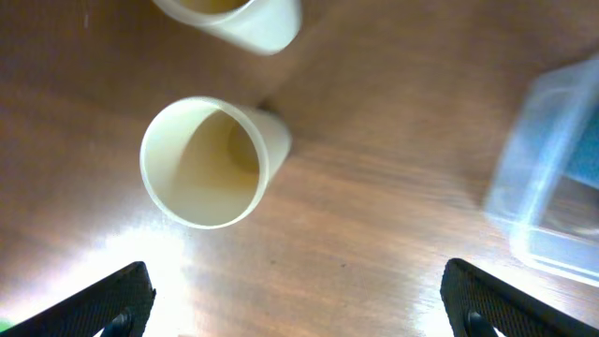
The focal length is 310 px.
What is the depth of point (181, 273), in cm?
42.8
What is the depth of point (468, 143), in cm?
34.0
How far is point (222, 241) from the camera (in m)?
0.409
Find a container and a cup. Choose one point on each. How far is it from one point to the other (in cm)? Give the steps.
Container: pixel (541, 204), depth ≈ 34.0 cm
Cup: pixel (217, 143), depth ≈ 34.6 cm
Difference in the image plane ≈ 37.3 cm
Depth difference = 34.6 − 34.0 = 0.6 cm
Total distance = √(difference in the image plane² + depth difference²) = √(37.3² + 0.6²) = 37.3 cm
